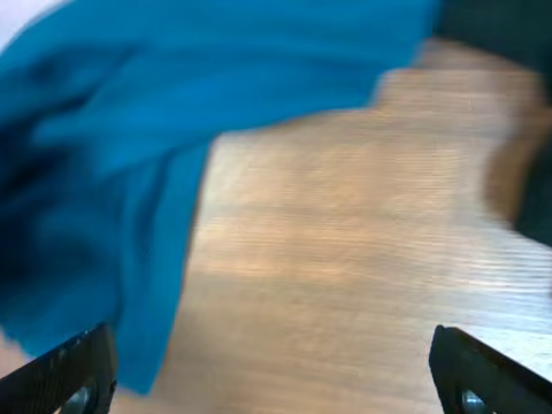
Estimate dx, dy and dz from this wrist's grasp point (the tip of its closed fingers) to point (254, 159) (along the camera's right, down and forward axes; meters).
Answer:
(-0.016, -0.069, 0.174)

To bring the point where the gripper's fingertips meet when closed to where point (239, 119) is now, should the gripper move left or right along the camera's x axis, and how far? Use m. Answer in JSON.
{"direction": "left", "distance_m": 0.027}

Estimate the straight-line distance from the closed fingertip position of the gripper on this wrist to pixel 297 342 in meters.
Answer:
0.209

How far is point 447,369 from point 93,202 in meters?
0.288

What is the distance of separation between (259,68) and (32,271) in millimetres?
259

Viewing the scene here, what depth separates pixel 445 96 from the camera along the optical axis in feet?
0.772

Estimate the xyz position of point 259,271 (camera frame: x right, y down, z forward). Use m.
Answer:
(-0.013, 0.050, 0.286)

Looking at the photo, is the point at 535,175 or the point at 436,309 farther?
the point at 436,309

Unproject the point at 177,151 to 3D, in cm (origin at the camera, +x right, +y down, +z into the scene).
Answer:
(-7.3, -4.2, 27.8)

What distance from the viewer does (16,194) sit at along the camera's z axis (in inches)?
12.14

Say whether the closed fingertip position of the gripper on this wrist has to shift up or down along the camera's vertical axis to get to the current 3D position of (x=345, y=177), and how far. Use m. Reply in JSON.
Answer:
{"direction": "up", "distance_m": 0.055}

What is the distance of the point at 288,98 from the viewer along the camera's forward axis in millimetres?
255

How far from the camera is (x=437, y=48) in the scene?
0.231 meters

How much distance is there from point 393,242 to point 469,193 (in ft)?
0.193

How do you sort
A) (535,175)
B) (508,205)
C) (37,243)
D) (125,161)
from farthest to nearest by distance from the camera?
1. (37,243)
2. (125,161)
3. (508,205)
4. (535,175)

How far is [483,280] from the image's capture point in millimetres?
254

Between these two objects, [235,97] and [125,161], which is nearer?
[235,97]

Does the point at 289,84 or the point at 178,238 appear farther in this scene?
the point at 178,238

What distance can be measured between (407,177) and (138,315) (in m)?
0.240

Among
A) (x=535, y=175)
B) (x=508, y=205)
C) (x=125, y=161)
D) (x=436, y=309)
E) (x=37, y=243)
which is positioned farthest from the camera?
(x=37, y=243)

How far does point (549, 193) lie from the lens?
20.8cm

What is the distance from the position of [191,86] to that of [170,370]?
9.25 inches

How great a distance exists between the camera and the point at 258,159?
0.880 feet

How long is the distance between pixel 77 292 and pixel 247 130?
204 mm

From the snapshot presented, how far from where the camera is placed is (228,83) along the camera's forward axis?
260 millimetres

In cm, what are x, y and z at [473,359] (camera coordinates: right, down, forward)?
(4.1, 3.1, 7.6)

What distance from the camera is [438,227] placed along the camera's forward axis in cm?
25.2
